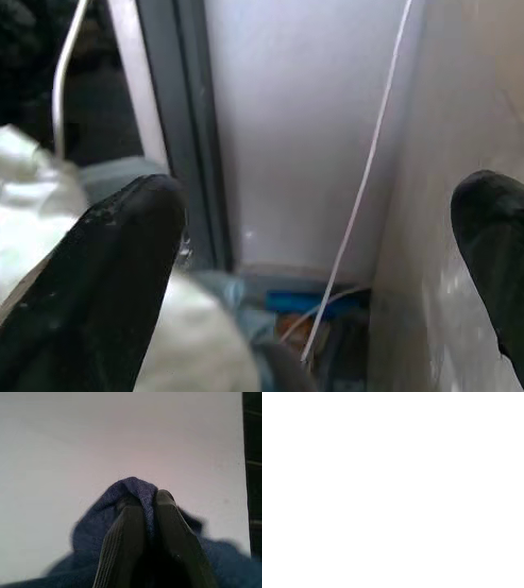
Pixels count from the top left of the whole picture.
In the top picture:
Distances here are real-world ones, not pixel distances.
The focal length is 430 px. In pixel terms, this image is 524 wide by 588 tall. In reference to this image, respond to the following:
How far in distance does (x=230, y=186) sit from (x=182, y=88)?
0.797ft

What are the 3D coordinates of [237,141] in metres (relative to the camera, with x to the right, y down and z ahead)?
(-0.045, -0.104, 0.824)

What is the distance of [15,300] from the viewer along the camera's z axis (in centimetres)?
6.4

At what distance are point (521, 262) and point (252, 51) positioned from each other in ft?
2.229

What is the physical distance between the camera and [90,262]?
2.65 inches

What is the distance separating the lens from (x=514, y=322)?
0.076 metres

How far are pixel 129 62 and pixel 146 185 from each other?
25.54 inches

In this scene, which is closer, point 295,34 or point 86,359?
point 86,359

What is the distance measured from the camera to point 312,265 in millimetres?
988

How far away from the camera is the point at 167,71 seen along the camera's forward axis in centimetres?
69.4

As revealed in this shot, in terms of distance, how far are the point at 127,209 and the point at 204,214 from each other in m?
0.825

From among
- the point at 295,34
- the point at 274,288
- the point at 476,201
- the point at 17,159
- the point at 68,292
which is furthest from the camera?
the point at 274,288

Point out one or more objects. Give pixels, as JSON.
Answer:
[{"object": "thin white cable", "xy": [373, 152]}]

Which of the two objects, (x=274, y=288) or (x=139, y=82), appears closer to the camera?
(x=139, y=82)

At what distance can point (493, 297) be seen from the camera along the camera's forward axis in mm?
84

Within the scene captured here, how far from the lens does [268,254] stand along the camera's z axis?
99.4cm

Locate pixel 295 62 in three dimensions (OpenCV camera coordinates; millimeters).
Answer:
(55, -220, 700)

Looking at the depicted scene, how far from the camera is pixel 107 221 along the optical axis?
0.076 m
